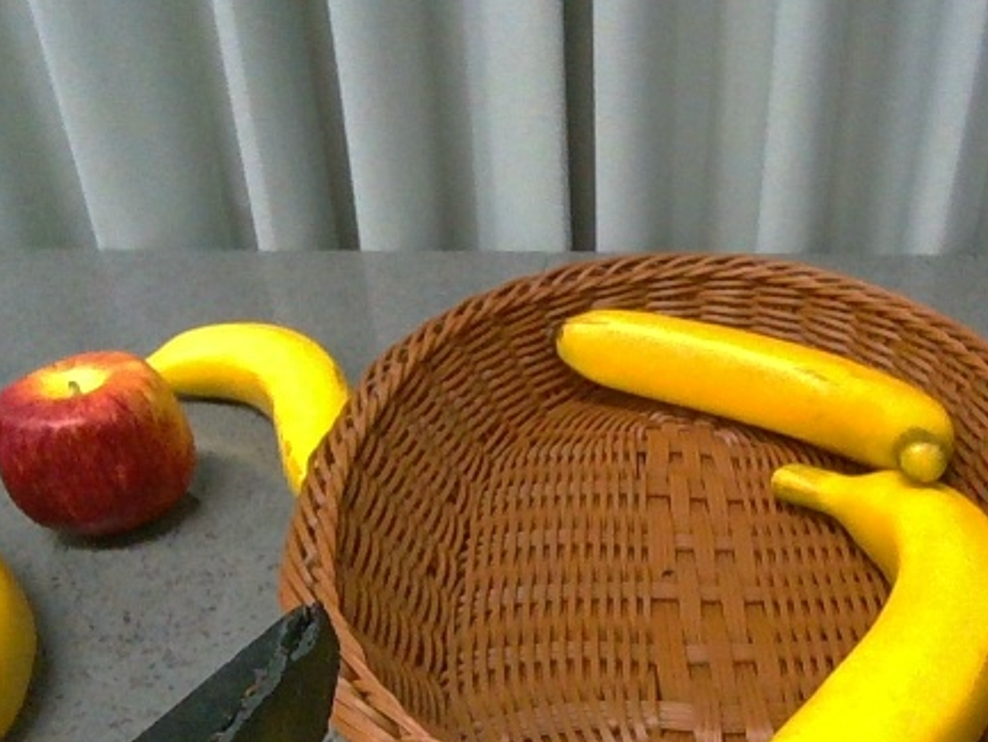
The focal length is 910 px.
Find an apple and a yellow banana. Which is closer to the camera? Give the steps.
Apple: pixel (90, 439), depth ≈ 33.2 cm
Yellow banana: pixel (806, 393), depth ≈ 36.8 cm
Compare the depths: 33.2 < 36.8
Closer to the camera: apple
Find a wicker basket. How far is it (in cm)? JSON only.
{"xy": [562, 567], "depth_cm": 32.7}
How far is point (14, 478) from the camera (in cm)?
33.2
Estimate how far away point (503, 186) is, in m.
0.64
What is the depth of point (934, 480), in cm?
31.6
